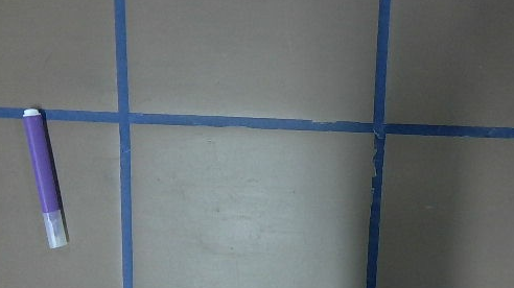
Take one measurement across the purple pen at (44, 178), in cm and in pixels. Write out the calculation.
Real size ≈ 13.6 cm
Opposite edges: (30, 108), (59, 246)
Apparent size = √((59 − 30)² + (246 − 108)²) = 141 px
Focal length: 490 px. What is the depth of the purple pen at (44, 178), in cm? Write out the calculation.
Depth = focal length × real size / apparent size = 490 × 13.6 / 141 = 47.3 cm
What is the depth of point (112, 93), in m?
0.452
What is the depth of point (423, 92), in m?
0.449
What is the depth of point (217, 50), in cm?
44.3
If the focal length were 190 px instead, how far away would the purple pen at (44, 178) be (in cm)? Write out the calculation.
Depth = focal length × real size / apparent size = 190 × 13.6 / 141 = 18.3 cm
